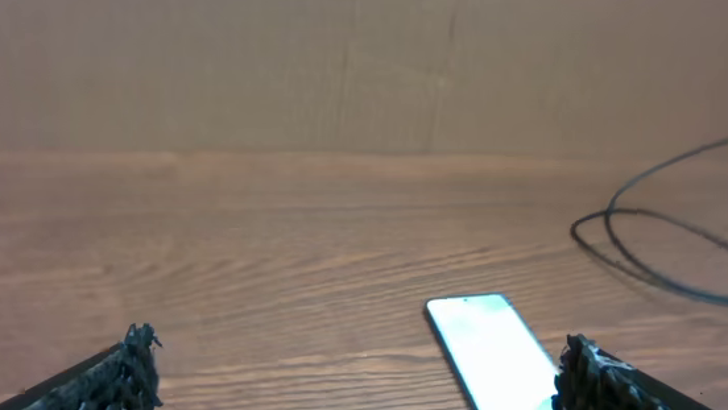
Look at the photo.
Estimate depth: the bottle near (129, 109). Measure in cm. not in view
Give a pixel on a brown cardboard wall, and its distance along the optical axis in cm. (363, 52), 58.1cm
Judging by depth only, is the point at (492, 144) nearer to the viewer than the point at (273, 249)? nope
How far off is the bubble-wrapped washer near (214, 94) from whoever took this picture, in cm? not in this picture
